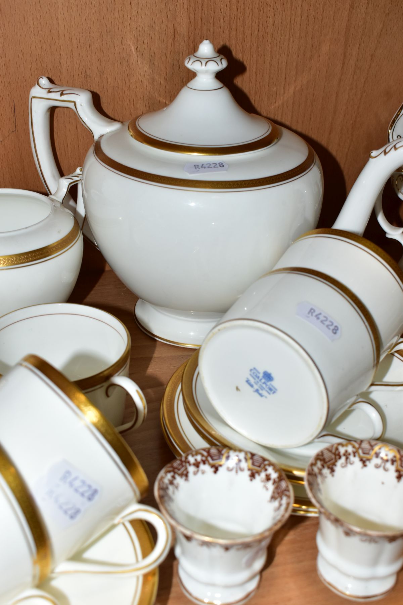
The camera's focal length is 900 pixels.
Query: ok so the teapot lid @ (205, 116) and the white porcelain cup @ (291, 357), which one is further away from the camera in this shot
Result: That's the teapot lid.
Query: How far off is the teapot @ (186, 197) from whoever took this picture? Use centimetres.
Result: 51.4 centimeters from the camera.
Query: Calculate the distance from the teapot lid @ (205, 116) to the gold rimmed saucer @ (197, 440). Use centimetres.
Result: I'd say 19.4 centimeters.
